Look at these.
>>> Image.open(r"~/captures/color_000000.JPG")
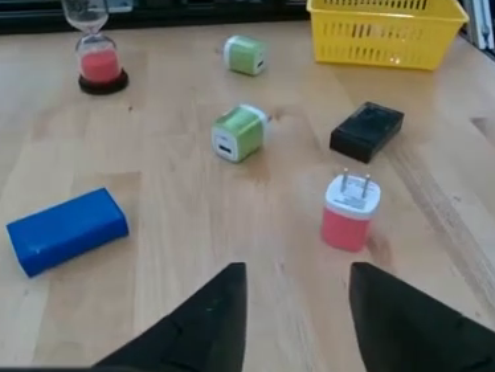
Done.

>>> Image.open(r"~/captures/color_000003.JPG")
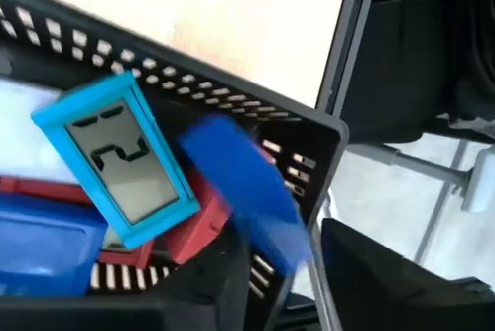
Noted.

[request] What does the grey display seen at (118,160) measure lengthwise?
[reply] around 4.1 centimetres
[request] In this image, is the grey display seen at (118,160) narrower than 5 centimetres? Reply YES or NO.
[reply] YES
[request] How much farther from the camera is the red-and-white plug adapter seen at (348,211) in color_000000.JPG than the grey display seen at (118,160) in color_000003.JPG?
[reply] 12.9 centimetres
